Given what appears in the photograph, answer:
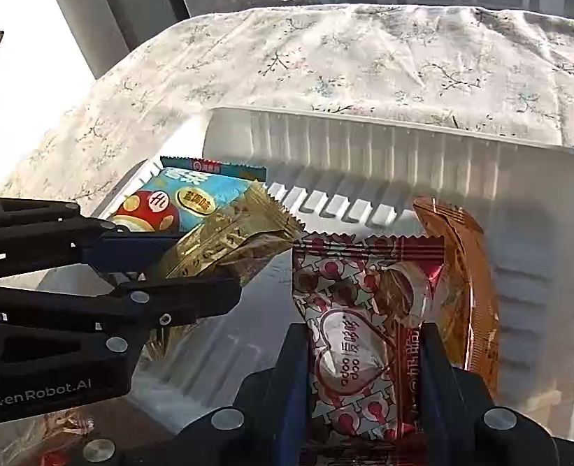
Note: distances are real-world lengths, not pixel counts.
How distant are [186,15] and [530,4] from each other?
0.50 meters

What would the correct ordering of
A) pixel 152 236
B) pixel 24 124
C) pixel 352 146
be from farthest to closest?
1. pixel 24 124
2. pixel 352 146
3. pixel 152 236

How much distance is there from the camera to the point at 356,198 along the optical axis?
23.2cm

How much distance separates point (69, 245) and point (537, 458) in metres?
0.18

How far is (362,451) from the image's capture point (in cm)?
9.8

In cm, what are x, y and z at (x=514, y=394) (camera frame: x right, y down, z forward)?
(8.5, 6.3, 14.1)

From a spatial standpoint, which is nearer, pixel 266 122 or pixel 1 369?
pixel 1 369

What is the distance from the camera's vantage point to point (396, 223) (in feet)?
0.70

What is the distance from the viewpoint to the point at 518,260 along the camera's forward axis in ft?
0.58

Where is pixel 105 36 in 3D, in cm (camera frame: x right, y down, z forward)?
(-27.8, -28.3, 55.5)

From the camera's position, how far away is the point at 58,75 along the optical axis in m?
0.53

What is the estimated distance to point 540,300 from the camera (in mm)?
162

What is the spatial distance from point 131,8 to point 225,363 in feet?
1.81

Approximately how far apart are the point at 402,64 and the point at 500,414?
0.975 ft

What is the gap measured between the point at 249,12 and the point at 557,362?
0.48 metres

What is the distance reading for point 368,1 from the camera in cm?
44.6

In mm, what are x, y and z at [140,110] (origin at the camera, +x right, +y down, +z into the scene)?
(-137, -111, 372)

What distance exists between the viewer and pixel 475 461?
6.4 centimetres

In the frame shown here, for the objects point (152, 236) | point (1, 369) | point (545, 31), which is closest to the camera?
point (1, 369)

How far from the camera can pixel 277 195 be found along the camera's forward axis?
0.25 m

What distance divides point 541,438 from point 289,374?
0.05 m

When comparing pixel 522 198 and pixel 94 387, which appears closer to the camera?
pixel 94 387

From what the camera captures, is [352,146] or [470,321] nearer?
[470,321]
